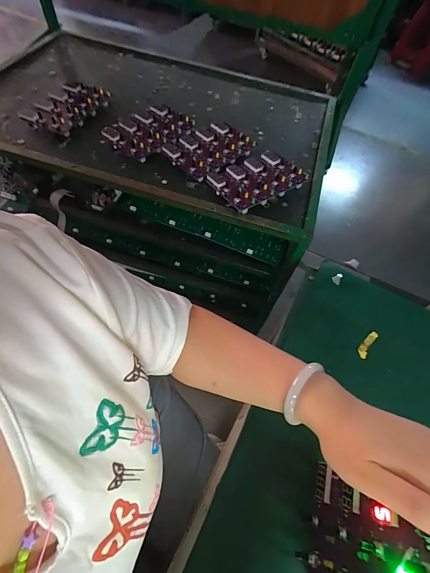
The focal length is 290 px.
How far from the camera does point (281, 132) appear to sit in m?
0.732

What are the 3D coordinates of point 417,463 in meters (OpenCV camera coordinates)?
(0.135, 0.118, 0.194)

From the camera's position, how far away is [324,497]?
33.2 centimetres

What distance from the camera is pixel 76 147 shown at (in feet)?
2.021

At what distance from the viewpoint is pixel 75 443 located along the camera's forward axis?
20.7 centimetres

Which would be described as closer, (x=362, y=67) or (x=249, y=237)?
(x=249, y=237)

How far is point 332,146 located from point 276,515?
0.736 m

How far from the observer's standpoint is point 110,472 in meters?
0.229

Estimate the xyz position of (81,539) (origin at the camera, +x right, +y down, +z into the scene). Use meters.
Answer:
(-0.099, 0.187, 0.215)

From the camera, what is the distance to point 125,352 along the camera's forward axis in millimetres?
250

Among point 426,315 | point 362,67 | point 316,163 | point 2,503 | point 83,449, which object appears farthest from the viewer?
point 362,67

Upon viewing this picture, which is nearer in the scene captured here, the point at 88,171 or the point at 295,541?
the point at 295,541

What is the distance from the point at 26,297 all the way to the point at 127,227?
540 mm

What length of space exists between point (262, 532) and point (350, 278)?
39.6 centimetres

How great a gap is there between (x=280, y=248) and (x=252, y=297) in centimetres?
18.1

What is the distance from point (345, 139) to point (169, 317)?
2433mm

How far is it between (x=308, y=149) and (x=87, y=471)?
0.734 meters

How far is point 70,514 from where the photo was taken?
0.673ft

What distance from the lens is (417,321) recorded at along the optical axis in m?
0.475

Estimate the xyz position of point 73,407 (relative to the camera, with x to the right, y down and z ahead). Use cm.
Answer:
(-10.0, 8.6, 20.6)

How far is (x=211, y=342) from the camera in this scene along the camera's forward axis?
32.9cm

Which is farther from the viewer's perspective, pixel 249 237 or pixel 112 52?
pixel 112 52

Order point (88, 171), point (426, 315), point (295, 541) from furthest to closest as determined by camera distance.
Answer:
point (88, 171), point (426, 315), point (295, 541)
